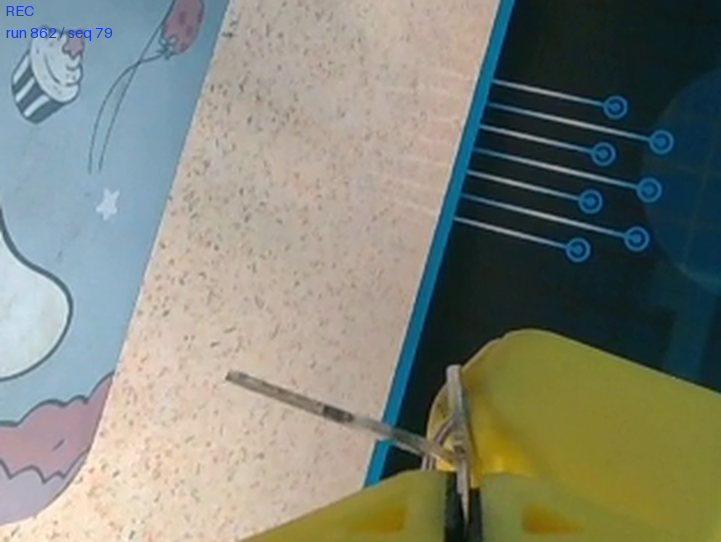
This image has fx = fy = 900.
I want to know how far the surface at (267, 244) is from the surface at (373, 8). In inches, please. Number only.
5.1

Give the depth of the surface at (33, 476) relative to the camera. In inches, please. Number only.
6.7

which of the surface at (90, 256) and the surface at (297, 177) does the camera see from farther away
surface at (297, 177)

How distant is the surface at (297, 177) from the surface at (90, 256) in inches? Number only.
9.4

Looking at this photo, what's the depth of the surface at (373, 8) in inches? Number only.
16.8

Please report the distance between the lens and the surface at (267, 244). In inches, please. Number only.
15.5

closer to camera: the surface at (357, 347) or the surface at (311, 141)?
surface at (311, 141)

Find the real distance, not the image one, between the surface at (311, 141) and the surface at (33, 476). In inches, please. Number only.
10.1

